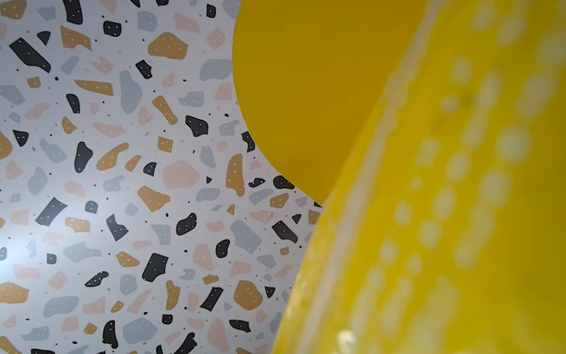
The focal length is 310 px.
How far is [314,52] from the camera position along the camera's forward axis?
0.234m

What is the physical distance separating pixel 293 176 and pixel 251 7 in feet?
0.384

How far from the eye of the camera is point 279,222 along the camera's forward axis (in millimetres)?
636

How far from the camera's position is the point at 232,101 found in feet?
1.949

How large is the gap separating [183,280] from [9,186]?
0.322 meters

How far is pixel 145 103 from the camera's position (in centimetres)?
58.9

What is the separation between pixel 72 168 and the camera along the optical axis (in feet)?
1.970

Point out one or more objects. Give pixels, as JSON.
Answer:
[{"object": "yellow wrap", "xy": [560, 206]}]

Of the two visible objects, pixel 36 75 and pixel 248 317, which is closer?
pixel 36 75

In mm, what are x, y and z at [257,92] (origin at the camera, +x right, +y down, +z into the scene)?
(-17, -58, 238)

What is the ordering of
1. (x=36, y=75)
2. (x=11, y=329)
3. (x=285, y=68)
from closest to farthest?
1. (x=285, y=68)
2. (x=36, y=75)
3. (x=11, y=329)

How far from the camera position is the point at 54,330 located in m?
0.639

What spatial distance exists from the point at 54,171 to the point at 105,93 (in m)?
0.156

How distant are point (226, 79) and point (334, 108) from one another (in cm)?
38.9

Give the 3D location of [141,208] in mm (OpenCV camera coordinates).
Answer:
(-257, 56, 618)

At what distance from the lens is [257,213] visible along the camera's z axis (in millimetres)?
632

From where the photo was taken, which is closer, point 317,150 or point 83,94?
point 317,150

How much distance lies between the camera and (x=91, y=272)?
62.9cm
